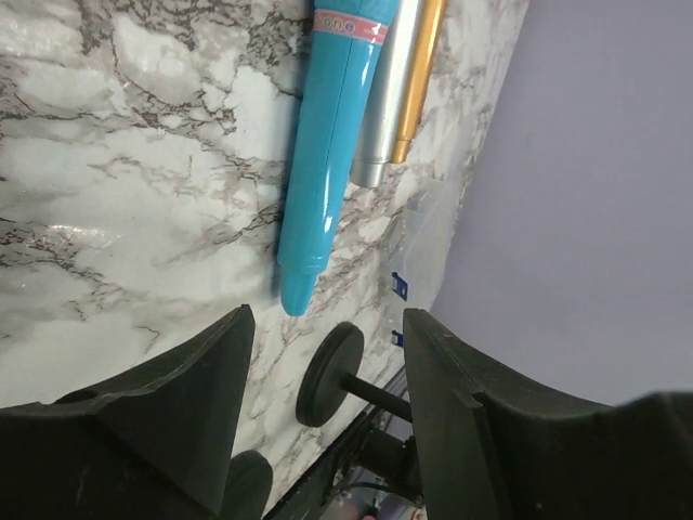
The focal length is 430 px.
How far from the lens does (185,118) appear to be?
0.564 ft

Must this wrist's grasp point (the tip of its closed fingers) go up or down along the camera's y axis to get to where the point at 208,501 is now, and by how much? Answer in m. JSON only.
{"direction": "down", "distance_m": 0.036}

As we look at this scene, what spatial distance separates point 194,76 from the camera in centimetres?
16.9

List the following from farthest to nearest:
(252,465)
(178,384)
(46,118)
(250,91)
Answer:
(252,465)
(250,91)
(46,118)
(178,384)

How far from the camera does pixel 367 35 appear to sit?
21.0cm

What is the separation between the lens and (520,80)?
779 millimetres

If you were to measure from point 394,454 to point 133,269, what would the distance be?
1.857ft

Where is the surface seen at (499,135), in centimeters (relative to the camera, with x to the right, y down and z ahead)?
(28.7, -24.7, 80.7)

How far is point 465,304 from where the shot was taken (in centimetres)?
88.1

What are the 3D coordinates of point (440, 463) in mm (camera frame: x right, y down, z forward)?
(20, 44, 94)

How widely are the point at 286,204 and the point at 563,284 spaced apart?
2.325 feet

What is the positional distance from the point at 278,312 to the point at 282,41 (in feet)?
0.562

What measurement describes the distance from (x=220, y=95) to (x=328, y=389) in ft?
0.963

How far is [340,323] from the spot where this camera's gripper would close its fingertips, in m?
0.272

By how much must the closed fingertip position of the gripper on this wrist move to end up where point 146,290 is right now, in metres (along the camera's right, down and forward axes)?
(-0.082, -0.008, 0.035)

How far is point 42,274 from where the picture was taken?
0.464 ft

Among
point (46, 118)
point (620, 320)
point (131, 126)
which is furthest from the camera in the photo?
point (620, 320)

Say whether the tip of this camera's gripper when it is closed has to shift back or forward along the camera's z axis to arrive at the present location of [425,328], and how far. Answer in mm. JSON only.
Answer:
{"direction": "back", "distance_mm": 31}

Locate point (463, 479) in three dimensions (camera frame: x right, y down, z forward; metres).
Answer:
(0.021, 0.039, 0.076)

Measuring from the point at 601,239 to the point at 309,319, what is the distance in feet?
2.126

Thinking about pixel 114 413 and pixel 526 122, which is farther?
pixel 526 122

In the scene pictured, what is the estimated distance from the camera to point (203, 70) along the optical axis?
171 mm

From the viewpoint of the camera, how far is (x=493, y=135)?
0.811 m

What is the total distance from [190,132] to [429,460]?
153mm

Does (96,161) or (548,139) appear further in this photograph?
(548,139)

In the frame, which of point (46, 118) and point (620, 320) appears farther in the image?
point (620, 320)

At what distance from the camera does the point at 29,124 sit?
12.3 cm
